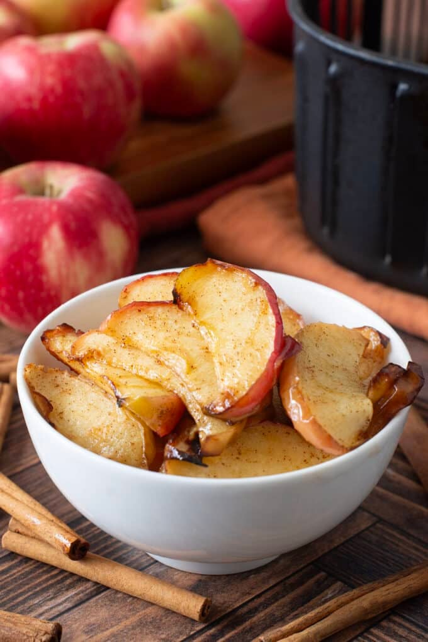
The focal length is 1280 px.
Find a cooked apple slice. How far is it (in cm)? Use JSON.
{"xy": [158, 375], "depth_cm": 41.3}
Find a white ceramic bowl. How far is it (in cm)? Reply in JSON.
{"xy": [213, 505], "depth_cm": 39.0}
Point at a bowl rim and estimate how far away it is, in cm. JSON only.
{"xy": [209, 482], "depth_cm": 38.4}
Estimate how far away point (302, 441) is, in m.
0.410
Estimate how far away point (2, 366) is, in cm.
55.0
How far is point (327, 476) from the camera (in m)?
0.394
